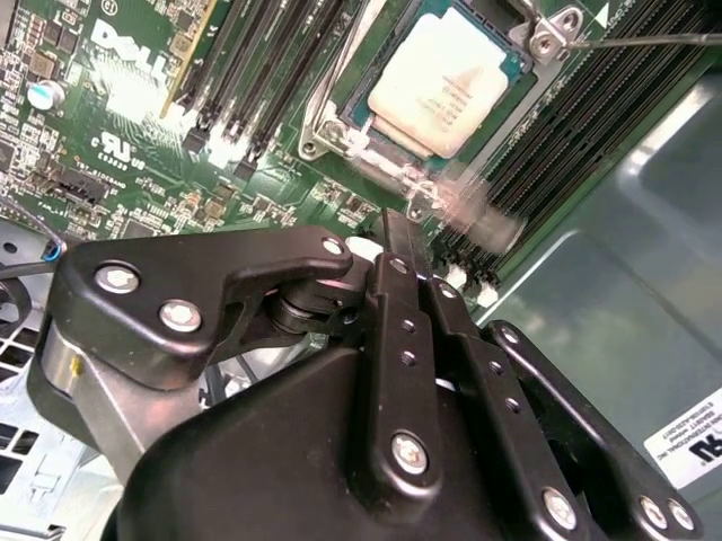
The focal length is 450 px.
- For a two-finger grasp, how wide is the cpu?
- 4.3cm
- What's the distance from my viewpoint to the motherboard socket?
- 17.7cm
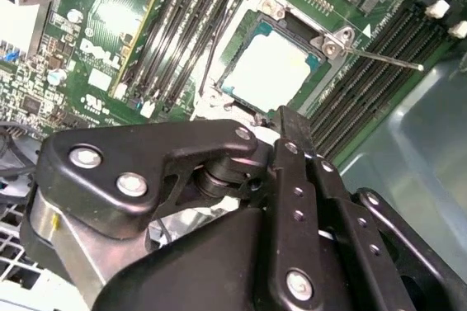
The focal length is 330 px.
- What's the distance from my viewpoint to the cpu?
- 21.1cm
